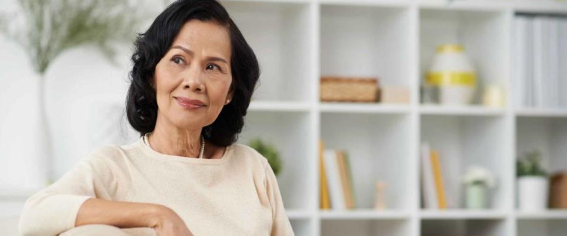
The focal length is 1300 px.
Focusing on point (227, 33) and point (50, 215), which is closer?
point (50, 215)

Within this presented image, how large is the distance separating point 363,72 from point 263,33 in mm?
518

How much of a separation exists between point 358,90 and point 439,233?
0.94 meters

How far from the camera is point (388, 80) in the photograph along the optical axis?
5894mm

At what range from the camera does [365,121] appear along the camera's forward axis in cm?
605

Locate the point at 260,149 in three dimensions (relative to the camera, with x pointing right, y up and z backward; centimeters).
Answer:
(-10, -13, -546)

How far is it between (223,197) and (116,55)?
111 inches

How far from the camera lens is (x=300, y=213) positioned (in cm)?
537

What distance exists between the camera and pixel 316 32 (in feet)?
17.8

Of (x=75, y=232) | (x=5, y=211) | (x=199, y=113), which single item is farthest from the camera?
(x=5, y=211)

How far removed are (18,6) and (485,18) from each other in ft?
6.88

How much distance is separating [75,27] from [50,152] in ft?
1.71

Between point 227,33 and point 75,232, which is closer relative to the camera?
point 75,232

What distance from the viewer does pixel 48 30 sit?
5373mm

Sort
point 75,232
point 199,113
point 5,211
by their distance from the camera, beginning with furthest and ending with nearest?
point 5,211, point 199,113, point 75,232

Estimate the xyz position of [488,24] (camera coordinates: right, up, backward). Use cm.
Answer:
(94, 42, -594)

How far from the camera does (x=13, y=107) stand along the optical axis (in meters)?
5.41

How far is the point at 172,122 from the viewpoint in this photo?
2724mm

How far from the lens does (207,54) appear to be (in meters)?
2.69

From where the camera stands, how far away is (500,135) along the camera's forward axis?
5751 mm

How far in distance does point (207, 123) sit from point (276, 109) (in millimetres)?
2619

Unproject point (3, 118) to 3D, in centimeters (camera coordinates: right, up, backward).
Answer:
(-116, 0, -541)

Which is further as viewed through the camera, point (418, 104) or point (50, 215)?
point (418, 104)
